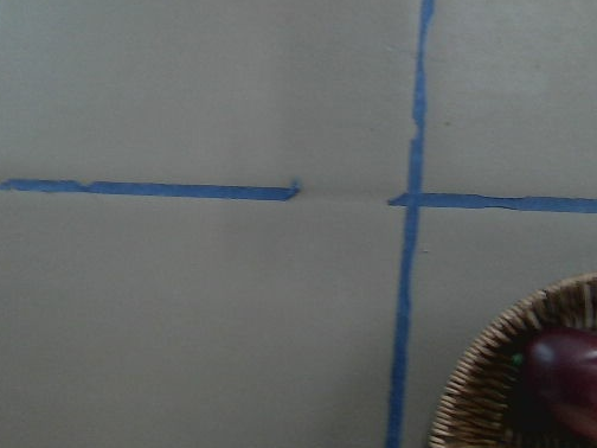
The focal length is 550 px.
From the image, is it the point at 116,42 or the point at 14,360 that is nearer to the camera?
the point at 14,360

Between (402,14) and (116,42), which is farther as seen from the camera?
(116,42)

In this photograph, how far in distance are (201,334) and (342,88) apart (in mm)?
214

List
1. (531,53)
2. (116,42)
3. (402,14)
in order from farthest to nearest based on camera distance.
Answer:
(116,42)
(402,14)
(531,53)

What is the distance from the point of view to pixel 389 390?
36.8 cm

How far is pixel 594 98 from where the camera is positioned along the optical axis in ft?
1.234

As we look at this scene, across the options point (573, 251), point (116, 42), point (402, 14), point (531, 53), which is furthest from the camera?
point (116, 42)

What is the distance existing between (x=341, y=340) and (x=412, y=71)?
20.6 centimetres

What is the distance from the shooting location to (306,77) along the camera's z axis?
1.407ft

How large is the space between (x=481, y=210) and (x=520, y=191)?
2.9 cm

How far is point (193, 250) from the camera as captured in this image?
0.421 metres

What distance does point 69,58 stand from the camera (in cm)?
48.3

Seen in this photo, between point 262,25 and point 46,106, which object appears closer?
point 262,25

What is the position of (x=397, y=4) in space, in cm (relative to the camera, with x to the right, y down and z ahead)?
(7.7, -17.0, 42.4)

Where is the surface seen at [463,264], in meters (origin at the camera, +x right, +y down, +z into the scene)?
(0.114, 0.028, 0.374)

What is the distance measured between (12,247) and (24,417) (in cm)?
13.6

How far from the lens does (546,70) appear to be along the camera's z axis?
0.388 m

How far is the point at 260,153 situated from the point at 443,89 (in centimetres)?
14.5

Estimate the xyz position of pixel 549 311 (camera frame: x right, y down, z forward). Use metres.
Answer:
(0.150, 0.052, 0.322)

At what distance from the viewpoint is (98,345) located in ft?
1.386

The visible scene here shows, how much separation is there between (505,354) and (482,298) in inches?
1.95

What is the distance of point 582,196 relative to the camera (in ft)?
1.198

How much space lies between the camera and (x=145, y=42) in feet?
1.539
